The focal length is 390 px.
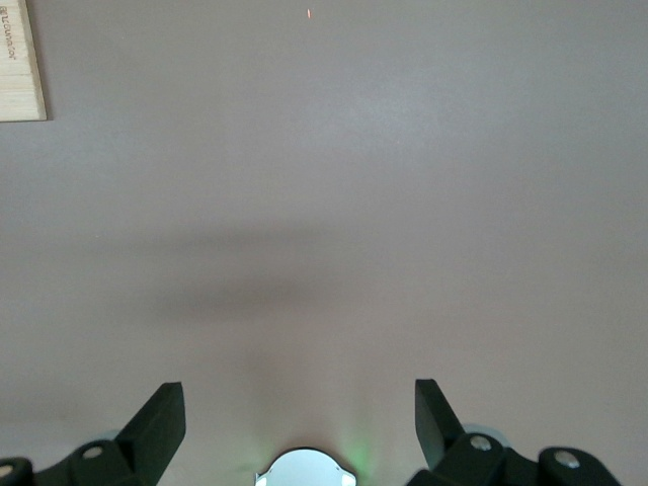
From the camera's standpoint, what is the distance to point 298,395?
709 mm

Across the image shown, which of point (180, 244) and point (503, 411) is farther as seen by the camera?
point (503, 411)

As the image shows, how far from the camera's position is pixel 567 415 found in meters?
0.713

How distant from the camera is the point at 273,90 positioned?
23.40 inches

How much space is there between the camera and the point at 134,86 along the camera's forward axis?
59.5 cm

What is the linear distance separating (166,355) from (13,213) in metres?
0.345

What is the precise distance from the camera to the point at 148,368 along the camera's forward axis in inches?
27.56

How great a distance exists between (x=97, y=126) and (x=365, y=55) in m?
0.428

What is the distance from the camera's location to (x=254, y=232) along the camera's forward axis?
644mm

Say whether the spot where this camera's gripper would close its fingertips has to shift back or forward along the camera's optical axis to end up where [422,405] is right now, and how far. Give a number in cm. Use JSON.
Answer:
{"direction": "back", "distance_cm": 2.7}

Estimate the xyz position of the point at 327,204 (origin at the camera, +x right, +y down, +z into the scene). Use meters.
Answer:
(0.002, -0.065, 0.632)

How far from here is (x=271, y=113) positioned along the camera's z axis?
23.70 inches

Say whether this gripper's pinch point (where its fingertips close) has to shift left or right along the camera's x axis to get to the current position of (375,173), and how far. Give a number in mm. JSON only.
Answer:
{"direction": "right", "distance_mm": 88}

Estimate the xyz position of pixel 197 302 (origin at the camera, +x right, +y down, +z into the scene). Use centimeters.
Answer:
(-22.1, 9.9, 67.2)

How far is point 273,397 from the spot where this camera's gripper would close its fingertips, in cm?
59.5

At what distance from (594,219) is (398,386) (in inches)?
17.06

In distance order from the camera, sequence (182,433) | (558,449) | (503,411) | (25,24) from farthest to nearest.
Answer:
(503,411), (25,24), (182,433), (558,449)

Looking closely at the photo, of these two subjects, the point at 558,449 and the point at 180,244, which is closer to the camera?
the point at 558,449

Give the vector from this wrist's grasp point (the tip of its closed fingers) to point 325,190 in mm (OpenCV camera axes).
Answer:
(9, -146, 464)

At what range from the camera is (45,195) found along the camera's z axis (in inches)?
24.92

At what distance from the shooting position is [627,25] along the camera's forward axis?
569 millimetres

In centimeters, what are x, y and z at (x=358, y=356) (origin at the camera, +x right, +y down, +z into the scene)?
(5.7, 19.8, 69.1)

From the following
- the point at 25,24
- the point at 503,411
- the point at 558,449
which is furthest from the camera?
the point at 503,411

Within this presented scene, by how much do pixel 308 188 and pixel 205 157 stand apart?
6.70 inches

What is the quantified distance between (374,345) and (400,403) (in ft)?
0.413

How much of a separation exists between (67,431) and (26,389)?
10.9 cm

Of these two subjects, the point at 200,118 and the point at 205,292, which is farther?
the point at 205,292
